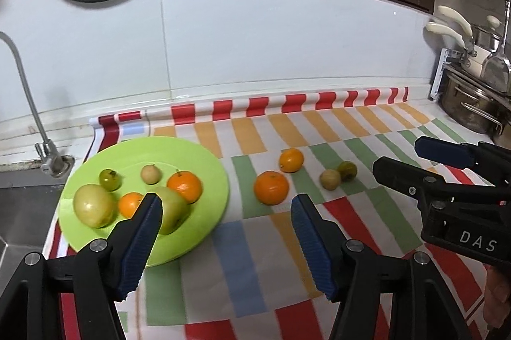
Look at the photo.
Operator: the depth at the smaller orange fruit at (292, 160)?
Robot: 317 mm
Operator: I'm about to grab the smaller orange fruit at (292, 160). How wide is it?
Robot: 34 mm
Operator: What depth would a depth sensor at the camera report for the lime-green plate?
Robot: 347 mm
